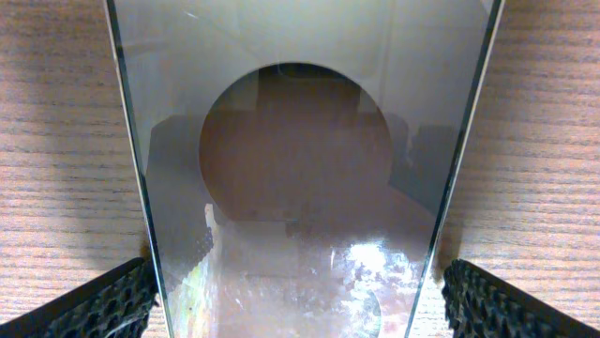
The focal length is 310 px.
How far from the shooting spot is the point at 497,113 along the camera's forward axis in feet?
0.256

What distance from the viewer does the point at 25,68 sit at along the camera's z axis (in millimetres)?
72

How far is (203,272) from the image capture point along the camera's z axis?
92 millimetres

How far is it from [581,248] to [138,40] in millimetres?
140

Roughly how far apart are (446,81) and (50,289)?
0.442 ft

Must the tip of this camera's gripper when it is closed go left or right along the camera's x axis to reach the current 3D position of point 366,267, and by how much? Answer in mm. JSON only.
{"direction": "right", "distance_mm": 21}

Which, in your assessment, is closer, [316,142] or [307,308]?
[316,142]

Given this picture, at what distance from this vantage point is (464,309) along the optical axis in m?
0.088

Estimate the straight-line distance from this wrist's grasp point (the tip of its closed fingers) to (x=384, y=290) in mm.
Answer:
28

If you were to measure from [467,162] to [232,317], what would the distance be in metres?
0.086

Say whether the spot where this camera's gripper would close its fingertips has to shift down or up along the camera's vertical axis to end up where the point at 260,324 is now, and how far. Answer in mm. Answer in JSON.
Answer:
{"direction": "down", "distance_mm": 18}

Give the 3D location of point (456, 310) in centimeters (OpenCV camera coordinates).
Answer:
(4.7, 4.3, 9.2)

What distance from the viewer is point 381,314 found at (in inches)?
3.96

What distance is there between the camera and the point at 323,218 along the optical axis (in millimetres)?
86

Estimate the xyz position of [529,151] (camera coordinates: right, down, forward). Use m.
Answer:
(0.062, -0.005, 0.083)

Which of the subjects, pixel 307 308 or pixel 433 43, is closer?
pixel 433 43

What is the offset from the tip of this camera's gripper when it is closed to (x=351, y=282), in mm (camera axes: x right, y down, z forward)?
(16, 2, 0)

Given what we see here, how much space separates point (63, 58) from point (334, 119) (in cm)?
6.6

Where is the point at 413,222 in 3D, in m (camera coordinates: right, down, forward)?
(0.032, 0.016, 0.088)

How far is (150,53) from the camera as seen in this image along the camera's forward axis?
6.9cm

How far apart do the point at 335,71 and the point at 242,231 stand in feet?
0.164

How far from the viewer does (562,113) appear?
0.257 feet

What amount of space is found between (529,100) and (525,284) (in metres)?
0.064

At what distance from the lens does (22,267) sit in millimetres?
95
